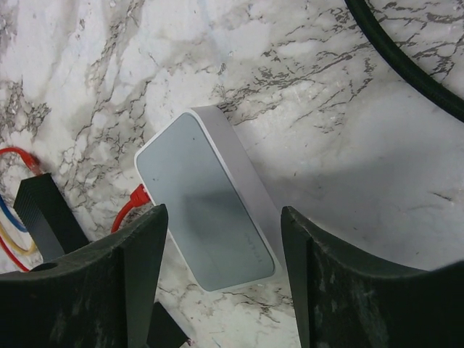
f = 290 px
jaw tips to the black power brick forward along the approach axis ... 8.3cm.
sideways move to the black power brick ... 19.5cm left.
